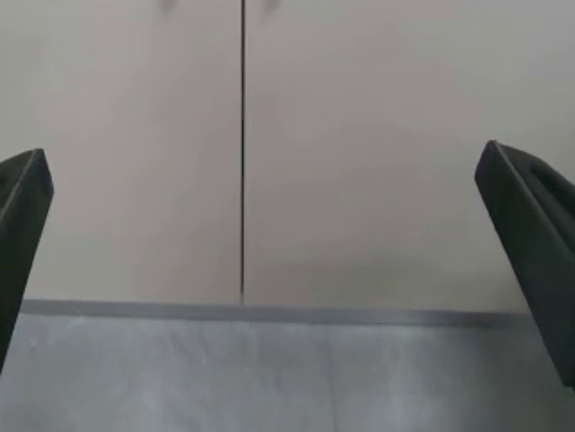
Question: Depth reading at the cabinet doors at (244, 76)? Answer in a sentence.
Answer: The camera is 0.487 m from the cabinet doors at (244, 76).

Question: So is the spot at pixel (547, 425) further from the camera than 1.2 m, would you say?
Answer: no

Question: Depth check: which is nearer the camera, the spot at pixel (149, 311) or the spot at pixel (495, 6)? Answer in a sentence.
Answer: The spot at pixel (495, 6) is closer.

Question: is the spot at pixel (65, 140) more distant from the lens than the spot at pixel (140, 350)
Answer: no

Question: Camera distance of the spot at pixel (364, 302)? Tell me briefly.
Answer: Close to 0.716 m.

